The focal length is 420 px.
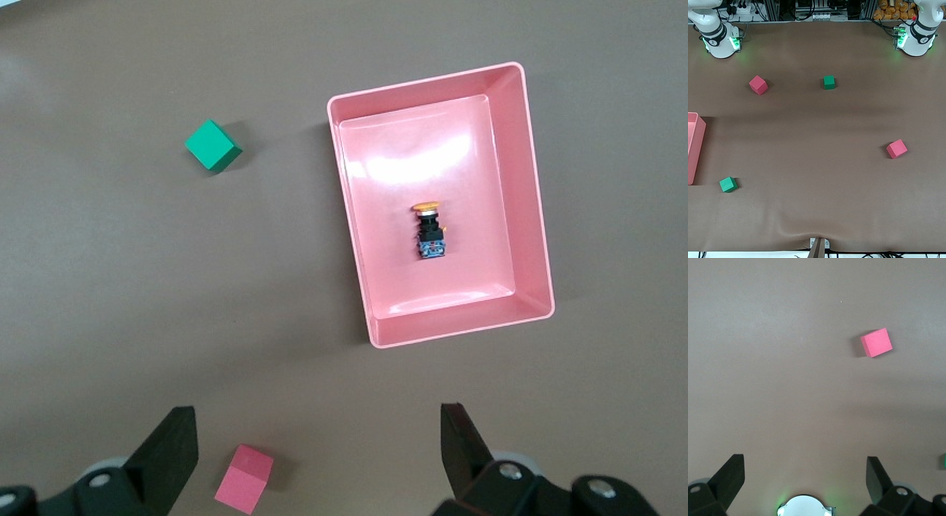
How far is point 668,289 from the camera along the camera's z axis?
0.627 m

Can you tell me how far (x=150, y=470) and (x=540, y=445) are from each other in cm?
70.4

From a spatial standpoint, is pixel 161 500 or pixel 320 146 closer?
pixel 161 500

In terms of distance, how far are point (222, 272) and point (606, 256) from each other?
581 mm

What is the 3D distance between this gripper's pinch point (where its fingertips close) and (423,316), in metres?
0.470

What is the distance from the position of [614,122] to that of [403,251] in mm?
354

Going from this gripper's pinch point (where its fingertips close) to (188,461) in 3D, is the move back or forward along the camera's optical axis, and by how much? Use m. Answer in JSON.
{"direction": "back", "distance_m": 0.022}

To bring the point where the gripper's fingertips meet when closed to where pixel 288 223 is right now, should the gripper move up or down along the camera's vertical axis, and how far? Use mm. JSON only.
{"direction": "up", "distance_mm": 114}

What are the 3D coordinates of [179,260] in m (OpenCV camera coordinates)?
(-0.252, 0.001, 0.628)

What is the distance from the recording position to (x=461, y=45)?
58.2cm

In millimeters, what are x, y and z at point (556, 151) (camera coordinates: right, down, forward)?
(305, -157, 601)

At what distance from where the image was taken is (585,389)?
0.651m

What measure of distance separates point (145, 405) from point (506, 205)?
0.639 meters

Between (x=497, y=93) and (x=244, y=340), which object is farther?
(x=244, y=340)

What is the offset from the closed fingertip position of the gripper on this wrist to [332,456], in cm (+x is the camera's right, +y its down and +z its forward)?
(-1.2, 25.9, 50.7)

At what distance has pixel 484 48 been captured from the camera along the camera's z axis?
22.91 inches

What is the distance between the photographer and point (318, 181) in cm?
61.1

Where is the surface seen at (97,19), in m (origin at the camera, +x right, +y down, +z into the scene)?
(-0.352, -0.338, 0.581)

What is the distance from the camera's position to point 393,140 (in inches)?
23.67

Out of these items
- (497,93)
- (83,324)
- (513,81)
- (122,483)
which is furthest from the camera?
(83,324)

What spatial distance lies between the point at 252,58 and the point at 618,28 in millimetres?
516

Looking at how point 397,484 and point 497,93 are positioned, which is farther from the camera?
point 397,484

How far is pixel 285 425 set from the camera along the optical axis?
66.4cm

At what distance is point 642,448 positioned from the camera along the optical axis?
0.664m

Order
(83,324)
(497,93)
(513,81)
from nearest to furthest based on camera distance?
(513,81) < (497,93) < (83,324)

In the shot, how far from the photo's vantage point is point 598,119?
0.594 meters

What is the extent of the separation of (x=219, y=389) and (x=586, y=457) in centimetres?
60.0
